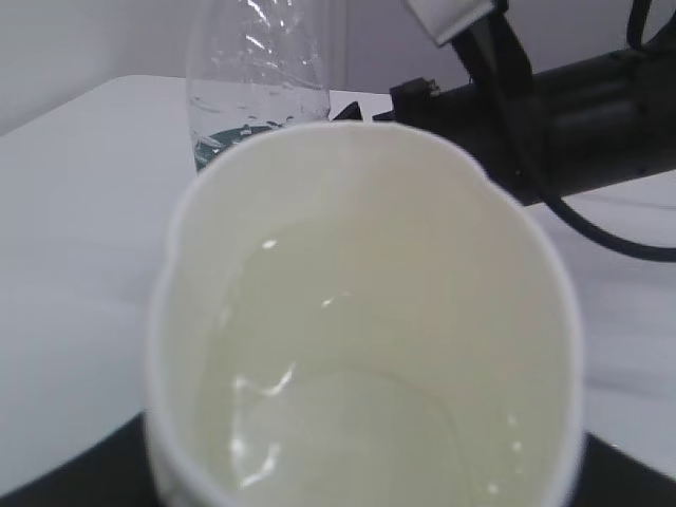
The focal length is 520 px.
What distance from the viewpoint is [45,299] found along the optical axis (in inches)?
10.25

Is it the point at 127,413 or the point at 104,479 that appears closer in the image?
the point at 104,479

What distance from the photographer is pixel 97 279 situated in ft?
0.901

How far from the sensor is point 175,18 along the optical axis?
65.4 cm

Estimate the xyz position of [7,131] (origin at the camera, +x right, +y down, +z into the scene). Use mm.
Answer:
(-280, -89, 445)

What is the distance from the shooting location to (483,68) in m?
0.188

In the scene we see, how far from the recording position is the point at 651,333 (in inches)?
9.69

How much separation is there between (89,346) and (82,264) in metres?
0.067

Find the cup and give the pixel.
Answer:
(371,202)

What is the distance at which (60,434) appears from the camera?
0.197 m

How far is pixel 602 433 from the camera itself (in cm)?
20.0

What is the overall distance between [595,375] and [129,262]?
23.8 centimetres

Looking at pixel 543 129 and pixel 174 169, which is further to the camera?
pixel 174 169

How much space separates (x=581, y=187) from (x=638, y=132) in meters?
0.028

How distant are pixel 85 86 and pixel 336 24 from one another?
840mm

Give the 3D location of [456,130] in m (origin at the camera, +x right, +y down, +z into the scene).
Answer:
(0.047, -0.041, 0.204)

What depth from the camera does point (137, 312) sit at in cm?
25.4
